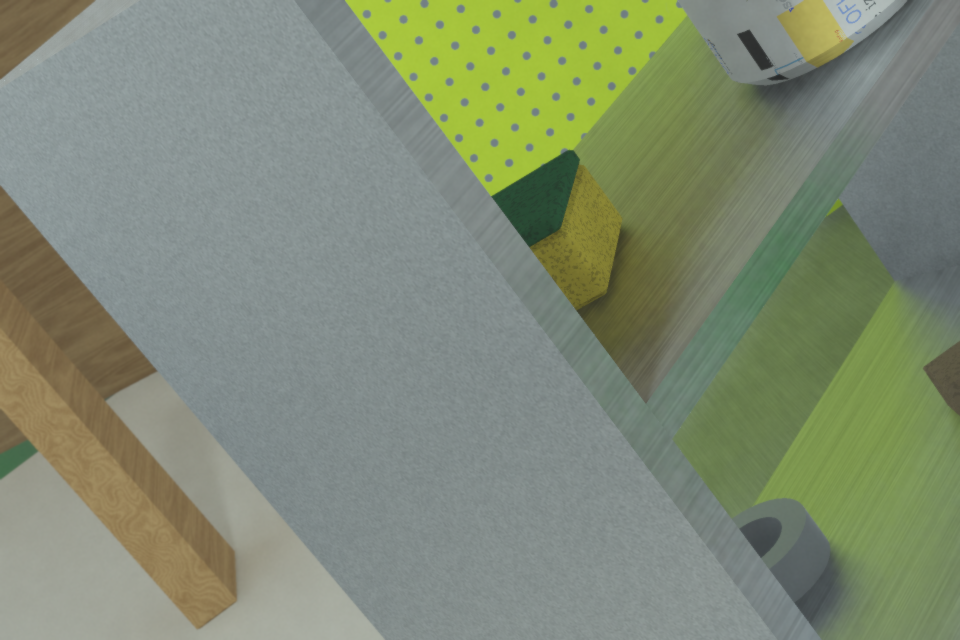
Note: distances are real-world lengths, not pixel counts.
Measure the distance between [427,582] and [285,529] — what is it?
2684 millimetres

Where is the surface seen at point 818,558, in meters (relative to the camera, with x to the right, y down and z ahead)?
(0.138, 0.097, 0.761)

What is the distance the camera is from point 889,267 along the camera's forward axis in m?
0.932

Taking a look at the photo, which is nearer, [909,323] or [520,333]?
[520,333]

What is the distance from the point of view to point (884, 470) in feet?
2.609

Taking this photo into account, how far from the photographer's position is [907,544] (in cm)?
73.9

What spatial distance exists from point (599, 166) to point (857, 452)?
17.7cm

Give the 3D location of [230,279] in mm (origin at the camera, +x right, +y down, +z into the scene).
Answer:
(-80, -13, 597)

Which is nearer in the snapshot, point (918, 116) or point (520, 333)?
point (520, 333)

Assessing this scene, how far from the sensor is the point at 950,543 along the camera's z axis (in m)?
0.721

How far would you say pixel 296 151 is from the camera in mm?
534

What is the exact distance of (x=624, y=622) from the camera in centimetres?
60.4

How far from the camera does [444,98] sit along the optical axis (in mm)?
1043

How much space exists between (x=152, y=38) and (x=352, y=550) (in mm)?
217

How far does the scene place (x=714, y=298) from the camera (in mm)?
579

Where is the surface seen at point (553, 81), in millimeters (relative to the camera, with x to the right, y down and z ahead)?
(41, -134, 1050)

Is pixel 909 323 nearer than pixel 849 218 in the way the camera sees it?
Yes

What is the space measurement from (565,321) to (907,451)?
1.024 ft

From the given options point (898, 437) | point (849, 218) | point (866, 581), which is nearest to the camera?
point (866, 581)

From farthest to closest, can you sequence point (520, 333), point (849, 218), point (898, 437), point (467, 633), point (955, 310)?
1. point (849, 218)
2. point (955, 310)
3. point (898, 437)
4. point (467, 633)
5. point (520, 333)

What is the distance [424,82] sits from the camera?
103.9 centimetres

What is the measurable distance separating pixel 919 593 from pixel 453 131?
0.440 meters

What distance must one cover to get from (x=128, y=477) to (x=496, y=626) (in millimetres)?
2502
